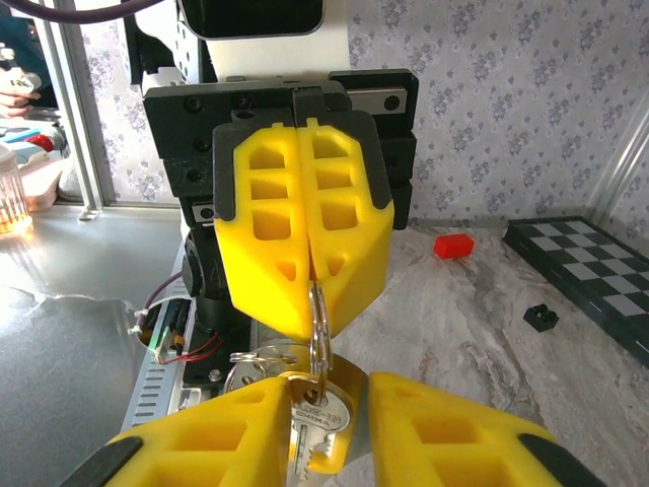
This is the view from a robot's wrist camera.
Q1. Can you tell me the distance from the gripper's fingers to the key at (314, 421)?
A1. 0.014 m

